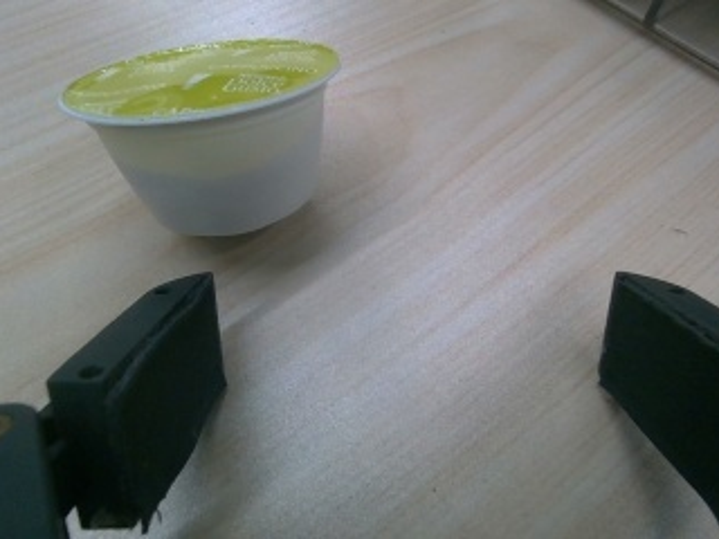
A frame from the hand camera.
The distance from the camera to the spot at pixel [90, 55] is 16 centimetres.
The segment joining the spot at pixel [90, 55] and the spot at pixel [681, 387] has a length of 18 centimetres.
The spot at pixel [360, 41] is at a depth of 16 centimetres.
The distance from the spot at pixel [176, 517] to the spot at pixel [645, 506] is 9 centimetres.
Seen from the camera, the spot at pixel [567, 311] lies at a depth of 11 centimetres.
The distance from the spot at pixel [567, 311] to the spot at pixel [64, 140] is 14 centimetres.
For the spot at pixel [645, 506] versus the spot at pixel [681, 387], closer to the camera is the spot at pixel [681, 387].
